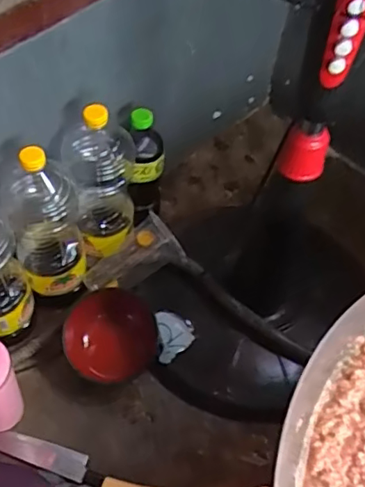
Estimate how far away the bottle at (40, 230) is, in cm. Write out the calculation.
Edge pixels: (25, 146), (66, 295)
Physical size ≈ 22.2 cm
Size in pixels = √((66 − 25)² + (295 − 146)²) = 155 px
Focal length ≈ 550 px
Depth = focal length × physical size / size in pixels = 550 × 22.2 / 155 = 78.8 cm
